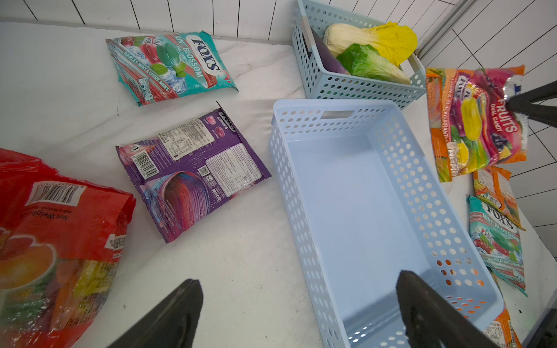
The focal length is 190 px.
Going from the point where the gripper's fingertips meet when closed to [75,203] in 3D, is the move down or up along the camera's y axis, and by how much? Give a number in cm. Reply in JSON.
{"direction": "up", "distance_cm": 2.5}

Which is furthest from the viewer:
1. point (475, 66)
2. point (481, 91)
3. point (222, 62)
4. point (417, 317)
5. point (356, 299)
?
point (475, 66)

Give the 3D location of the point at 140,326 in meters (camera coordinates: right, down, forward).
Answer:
(-0.051, 0.049, 0.068)

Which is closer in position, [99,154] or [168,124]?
[99,154]

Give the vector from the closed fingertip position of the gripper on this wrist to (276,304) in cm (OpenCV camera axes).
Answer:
(-1.6, 10.5, 15.5)

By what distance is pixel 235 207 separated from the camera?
0.919 ft

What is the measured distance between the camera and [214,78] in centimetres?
32.7

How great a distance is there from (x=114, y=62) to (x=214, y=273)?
0.319m

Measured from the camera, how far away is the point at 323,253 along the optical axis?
0.970 feet

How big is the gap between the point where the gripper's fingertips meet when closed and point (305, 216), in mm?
127

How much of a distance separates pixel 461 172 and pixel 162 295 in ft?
1.250

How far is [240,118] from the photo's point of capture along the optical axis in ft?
1.114

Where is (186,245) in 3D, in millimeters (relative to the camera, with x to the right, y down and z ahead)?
(-126, 82, 242)

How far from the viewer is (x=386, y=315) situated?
0.290m

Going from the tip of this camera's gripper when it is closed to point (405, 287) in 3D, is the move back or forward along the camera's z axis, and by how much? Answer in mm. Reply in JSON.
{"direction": "back", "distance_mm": 21}

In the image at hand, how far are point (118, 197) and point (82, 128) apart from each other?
0.439 feet

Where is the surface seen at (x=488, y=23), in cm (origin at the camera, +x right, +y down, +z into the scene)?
(53.5, -38.3, 52.3)

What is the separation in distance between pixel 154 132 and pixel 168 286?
0.639 feet

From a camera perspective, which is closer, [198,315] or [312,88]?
[198,315]

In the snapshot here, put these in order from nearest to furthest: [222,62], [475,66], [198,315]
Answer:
[198,315] < [222,62] < [475,66]

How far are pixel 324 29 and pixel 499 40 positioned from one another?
0.477m

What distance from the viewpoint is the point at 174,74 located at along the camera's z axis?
30.2 centimetres

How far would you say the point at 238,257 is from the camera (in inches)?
10.10

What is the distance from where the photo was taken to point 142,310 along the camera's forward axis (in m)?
0.207

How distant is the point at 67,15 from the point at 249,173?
0.378 metres

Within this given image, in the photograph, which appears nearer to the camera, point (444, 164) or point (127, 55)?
point (444, 164)

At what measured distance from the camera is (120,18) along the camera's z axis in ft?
1.102
